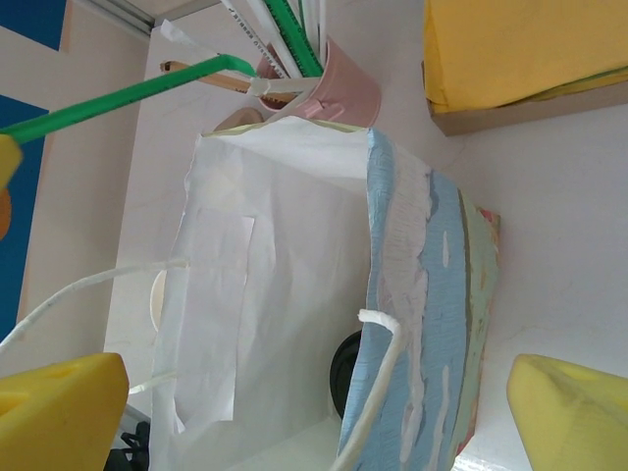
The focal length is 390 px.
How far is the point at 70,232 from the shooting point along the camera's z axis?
2.374 ft

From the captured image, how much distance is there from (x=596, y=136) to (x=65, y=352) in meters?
0.883

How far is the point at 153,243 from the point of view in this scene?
673mm

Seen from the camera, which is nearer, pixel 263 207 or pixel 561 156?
pixel 263 207

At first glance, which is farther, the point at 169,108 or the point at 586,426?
the point at 169,108

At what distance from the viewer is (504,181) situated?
36.8cm

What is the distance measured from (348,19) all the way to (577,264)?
0.388m

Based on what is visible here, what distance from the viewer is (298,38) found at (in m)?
0.360

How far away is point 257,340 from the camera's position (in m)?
0.272

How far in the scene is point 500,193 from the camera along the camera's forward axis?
1.209ft

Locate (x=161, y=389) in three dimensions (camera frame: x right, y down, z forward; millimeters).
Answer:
(-85, 87, 216)

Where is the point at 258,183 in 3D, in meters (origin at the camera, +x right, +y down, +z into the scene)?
(-0.036, -0.035, 0.256)

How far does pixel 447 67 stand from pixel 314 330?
0.270 meters

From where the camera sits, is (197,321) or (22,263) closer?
(197,321)

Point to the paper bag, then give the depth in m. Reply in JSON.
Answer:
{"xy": [285, 294], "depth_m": 0.293}

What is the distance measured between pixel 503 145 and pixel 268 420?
0.325 metres

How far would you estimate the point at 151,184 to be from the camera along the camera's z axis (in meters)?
0.696

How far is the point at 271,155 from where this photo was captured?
0.249 metres
